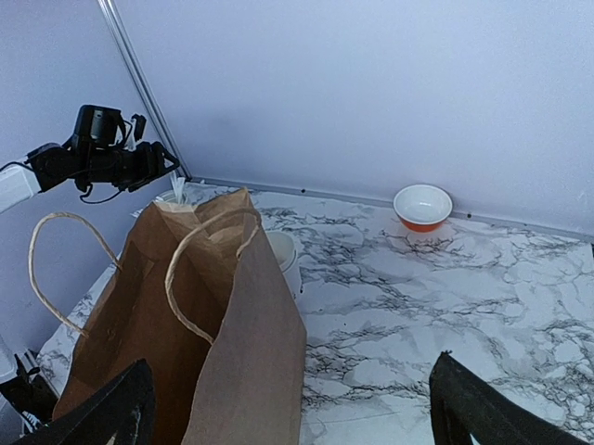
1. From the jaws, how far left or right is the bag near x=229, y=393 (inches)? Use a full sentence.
In the left-right direction, the bag near x=229, y=393 is displaced from the claw by 1.6 inches left.
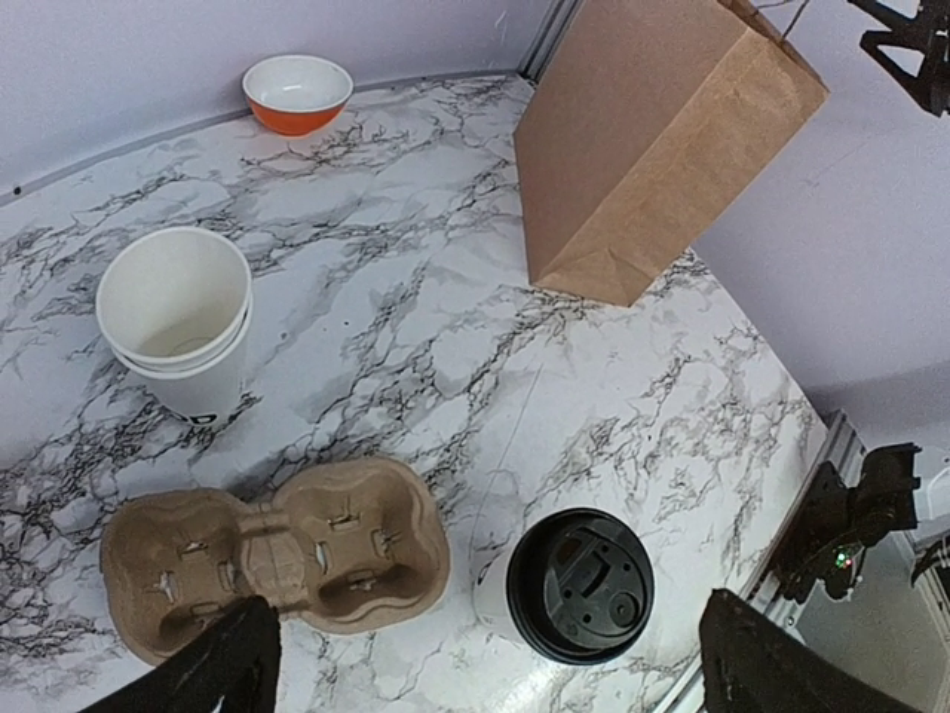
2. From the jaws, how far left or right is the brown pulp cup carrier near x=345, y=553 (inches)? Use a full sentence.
In the left-right direction, the brown pulp cup carrier near x=345, y=553 is displaced from the claw by 3.7 inches left.
